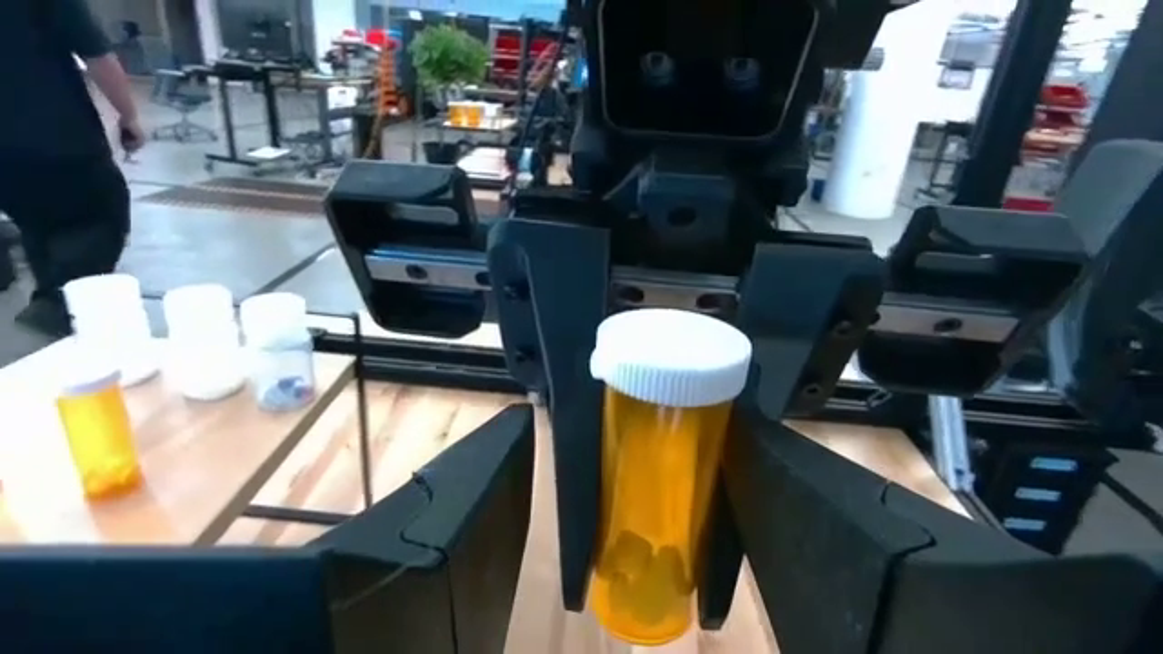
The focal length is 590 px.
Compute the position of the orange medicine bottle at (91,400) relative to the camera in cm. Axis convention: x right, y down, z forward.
[-21.0, 2.9, 24.8]
